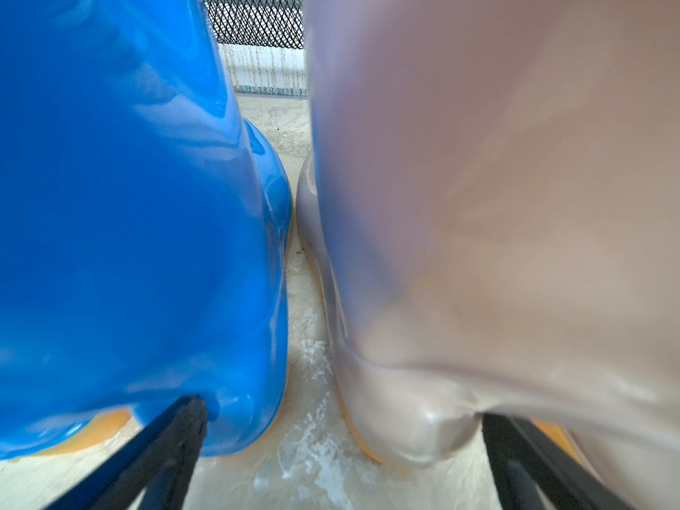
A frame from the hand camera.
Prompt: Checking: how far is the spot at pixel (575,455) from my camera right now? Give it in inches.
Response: Estimated at 6.0 in.

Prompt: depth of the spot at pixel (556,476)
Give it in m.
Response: That's 0.071 m.

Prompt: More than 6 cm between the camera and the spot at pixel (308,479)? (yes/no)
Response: yes

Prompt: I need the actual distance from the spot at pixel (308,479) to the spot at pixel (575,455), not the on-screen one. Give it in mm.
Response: Approximately 140 mm.

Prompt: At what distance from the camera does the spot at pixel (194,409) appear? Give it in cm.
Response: I'd say 9.0 cm.

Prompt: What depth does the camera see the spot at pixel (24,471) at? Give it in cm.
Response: About 14.1 cm from the camera.

